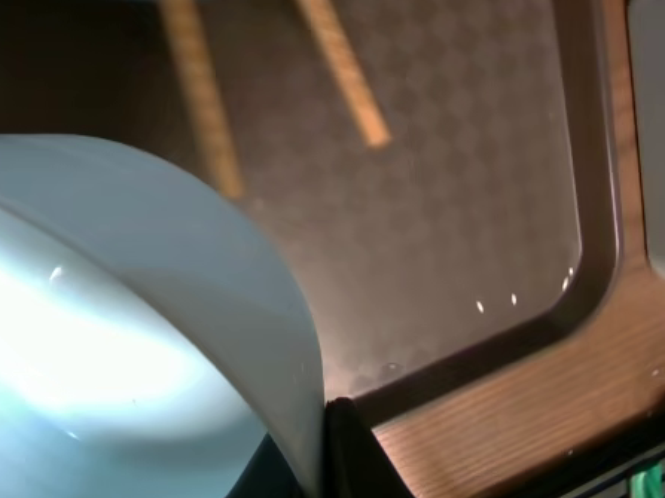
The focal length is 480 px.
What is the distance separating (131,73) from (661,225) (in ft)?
0.906

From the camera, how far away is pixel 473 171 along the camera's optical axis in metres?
0.241

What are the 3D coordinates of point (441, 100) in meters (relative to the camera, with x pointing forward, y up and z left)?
(0.225, 0.069, -0.050)

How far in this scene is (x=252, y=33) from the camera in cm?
19.4

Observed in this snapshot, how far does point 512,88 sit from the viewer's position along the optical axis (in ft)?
0.769

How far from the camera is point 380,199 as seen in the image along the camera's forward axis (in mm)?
230

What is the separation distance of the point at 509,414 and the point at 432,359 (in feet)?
0.239

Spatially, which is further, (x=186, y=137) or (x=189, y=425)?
(x=186, y=137)

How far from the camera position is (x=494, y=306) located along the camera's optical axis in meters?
0.267

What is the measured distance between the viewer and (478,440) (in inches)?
11.56

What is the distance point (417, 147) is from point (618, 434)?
0.249 m

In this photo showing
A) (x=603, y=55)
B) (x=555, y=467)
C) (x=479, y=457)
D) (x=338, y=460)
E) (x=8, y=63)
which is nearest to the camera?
(x=338, y=460)

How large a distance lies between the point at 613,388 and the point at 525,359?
95 mm

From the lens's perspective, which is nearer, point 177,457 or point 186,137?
point 177,457

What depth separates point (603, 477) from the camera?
30.9cm

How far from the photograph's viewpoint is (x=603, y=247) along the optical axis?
266 mm

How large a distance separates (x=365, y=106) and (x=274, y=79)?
0.233 feet

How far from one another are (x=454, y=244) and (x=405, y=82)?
3.31 inches

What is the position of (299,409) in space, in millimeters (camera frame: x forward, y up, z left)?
(75, -25, 5)

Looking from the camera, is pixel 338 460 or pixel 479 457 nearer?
pixel 338 460

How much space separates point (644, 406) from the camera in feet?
1.075

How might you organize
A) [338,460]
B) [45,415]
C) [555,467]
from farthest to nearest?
1. [555,467]
2. [45,415]
3. [338,460]

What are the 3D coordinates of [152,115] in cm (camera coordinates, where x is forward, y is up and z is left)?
(19.1, 5.4, 7.2)
